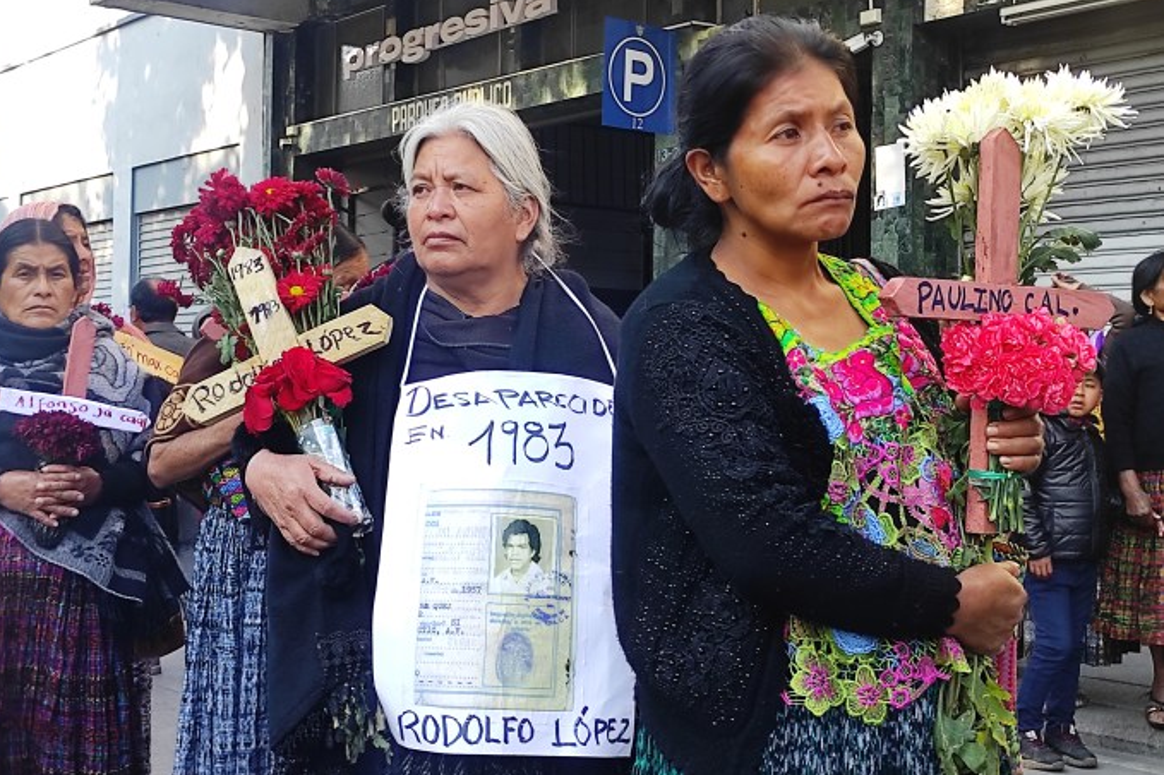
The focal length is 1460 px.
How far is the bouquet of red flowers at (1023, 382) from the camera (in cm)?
202.3
